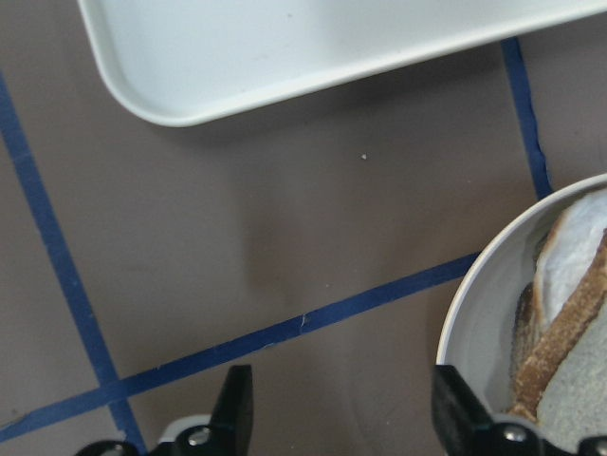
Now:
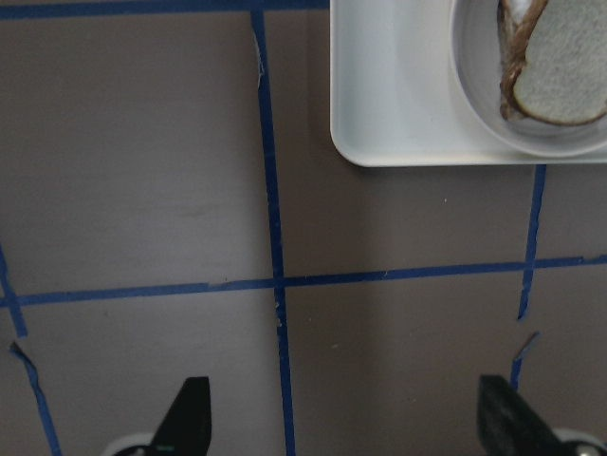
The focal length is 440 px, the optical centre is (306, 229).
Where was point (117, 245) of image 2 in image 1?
out of view
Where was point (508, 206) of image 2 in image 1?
[478, 140]
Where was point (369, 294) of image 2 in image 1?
[288, 368]
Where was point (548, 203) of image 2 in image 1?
[545, 116]
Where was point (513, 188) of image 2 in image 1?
[474, 106]
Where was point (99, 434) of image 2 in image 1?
out of view
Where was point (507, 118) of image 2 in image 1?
out of view
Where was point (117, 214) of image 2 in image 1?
out of view
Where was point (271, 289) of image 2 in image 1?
[104, 408]
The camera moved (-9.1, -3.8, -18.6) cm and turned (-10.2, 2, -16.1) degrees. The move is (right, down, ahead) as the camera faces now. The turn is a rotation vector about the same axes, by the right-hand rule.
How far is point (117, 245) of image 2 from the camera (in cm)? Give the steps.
In image 1: out of view, so can't triangulate
Depth ≈ 38.6 cm
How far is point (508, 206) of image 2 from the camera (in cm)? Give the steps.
In image 1: (478, 140)
Lens distortion: small
Corrected for the turn = (478, 140) rotated by (10.2, -2, 16.1) degrees = (497, 109)
Shift in y = 109 − 206 = -97 px
Pixels from centre = 109 − 229 = -120 px
Depth = (focal length × move down − pixels from centre × move ahead) ÷ shift = (440 × (-3.8) − (-120) × (-18.6)) ÷ (-97) = (-1672 − 2232) ÷ (-97) = -3904 ÷ (-97) = 40.2 cm
